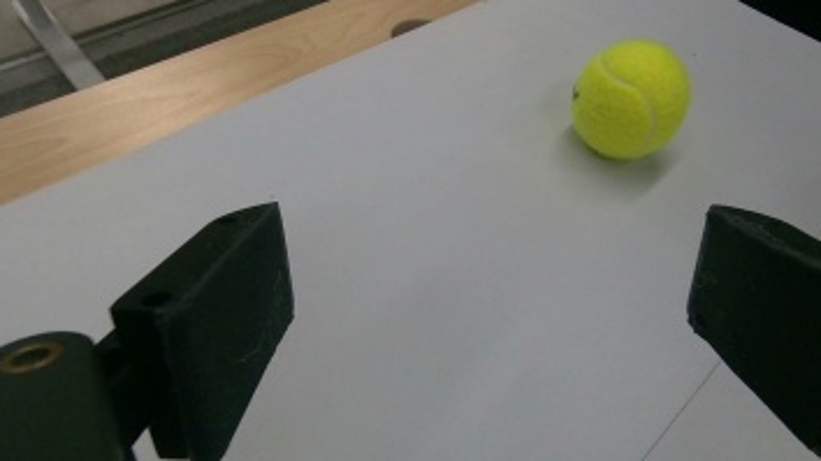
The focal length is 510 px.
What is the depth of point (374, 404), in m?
0.212
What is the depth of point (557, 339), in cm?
23.9
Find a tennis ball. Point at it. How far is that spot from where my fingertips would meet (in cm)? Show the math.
Where the fingertips would meet: pixel (481, 253), depth ≈ 10.8 cm
Tennis ball: pixel (631, 96), depth ≈ 27.0 cm
Forward = object depth - fingertip depth = 27.0 - 10.8 = 16.2 cm
Right of the fingertips ≈ 8.8 cm
Down from the fingertips ≈ -9.2 cm
Straight-line distance = sqrt(forward^2 + right^2 + down^2) = sqrt(16.2^2 + 8.8^2 + (-9.2)^2) = 20.6 cm
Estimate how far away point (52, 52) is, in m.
1.319
